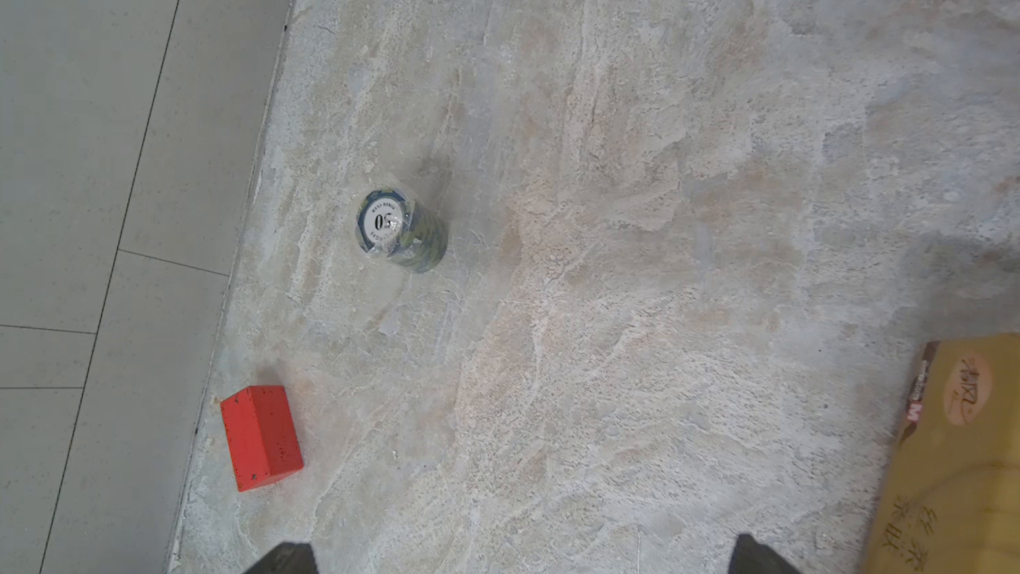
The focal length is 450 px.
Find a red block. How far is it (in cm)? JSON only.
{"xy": [261, 441], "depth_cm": 28.7}
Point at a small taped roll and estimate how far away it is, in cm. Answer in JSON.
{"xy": [401, 230], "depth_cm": 25.6}
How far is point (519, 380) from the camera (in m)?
0.269
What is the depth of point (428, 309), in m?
0.294
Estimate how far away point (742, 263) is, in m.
0.240
